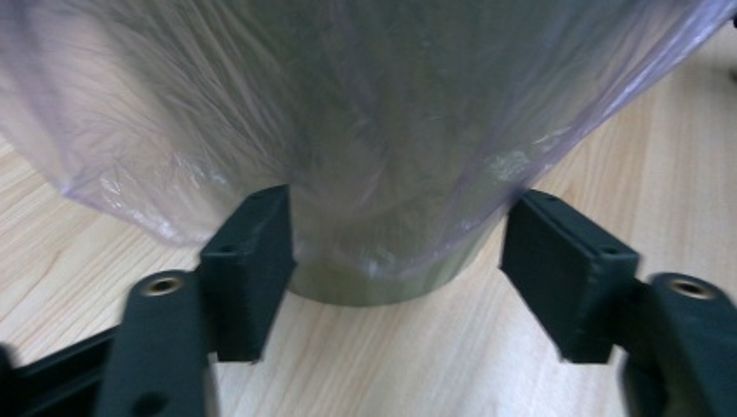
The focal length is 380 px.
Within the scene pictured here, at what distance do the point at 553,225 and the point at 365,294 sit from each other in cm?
11.0

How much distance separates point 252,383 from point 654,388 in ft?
0.488

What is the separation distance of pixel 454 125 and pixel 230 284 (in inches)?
2.34

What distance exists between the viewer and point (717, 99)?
305 mm

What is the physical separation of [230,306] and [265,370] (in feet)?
0.358

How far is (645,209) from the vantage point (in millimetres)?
231

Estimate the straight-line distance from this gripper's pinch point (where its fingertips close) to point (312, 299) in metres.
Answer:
0.095

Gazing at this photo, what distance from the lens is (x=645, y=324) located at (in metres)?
0.065

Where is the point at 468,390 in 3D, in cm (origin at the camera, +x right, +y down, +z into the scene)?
(4.3, 7.9, 16.4)

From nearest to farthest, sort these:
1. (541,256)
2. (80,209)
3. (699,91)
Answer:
(541,256)
(80,209)
(699,91)

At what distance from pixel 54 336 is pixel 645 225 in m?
0.320

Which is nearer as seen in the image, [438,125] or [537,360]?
[438,125]

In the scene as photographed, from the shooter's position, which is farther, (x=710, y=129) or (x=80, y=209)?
(x=710, y=129)

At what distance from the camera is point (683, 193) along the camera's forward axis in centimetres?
24.0

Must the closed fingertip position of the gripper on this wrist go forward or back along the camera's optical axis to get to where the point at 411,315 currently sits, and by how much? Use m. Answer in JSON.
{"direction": "forward", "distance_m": 0.073}

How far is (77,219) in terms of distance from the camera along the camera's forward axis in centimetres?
21.7

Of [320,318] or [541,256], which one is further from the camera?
[320,318]

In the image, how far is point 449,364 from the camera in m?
0.170

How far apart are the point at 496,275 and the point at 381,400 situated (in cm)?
8.7

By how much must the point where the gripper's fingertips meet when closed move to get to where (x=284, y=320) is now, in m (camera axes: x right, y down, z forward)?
(-0.051, 0.052, 0.070)

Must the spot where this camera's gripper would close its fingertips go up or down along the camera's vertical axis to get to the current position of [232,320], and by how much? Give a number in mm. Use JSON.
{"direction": "down", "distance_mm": 20}

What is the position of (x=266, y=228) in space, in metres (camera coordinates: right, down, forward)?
(-0.022, 0.004, 0.082)

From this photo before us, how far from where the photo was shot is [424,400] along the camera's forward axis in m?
0.161

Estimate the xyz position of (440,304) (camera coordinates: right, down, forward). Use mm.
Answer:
(36, 48, 188)

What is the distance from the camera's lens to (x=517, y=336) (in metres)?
0.179

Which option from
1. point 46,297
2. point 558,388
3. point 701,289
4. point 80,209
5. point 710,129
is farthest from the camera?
point 710,129

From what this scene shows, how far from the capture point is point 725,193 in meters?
0.241
